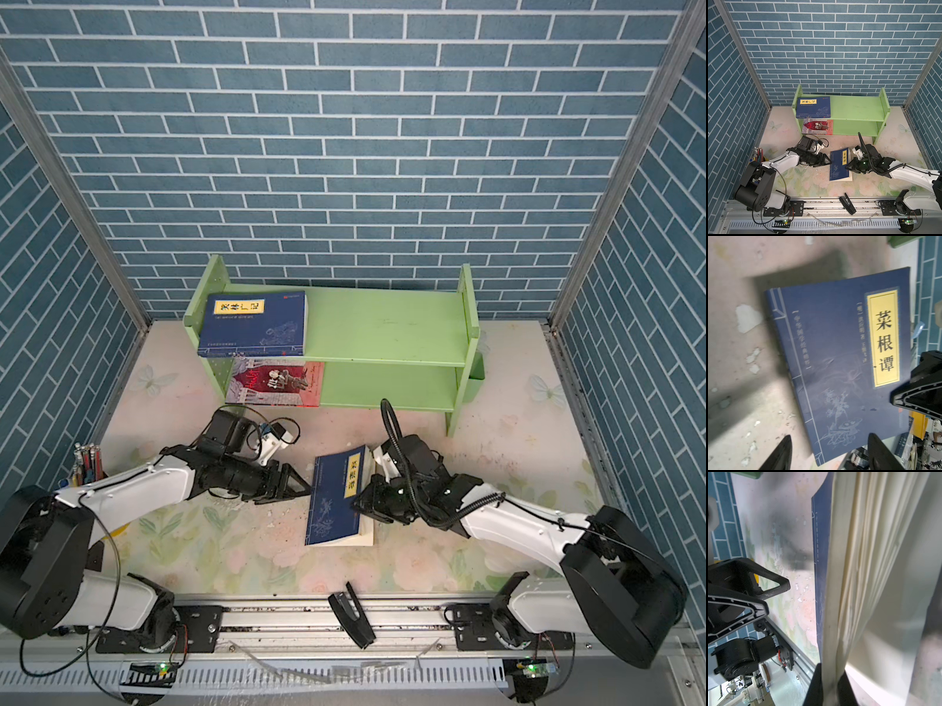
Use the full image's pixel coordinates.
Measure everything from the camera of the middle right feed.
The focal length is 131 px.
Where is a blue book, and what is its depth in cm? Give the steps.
Pixel: (830, 357)
Edges: (837, 281), (863, 445)
Size in the image = √((863 − 837)² + (445 − 281)²) = 166 px
True size ≈ 16.7 cm
Depth = focal length × true size ÷ size in the image = 131 × 16.7 ÷ 166 = 13.2 cm
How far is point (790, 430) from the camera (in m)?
0.145
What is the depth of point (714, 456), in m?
0.096
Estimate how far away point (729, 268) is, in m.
0.091
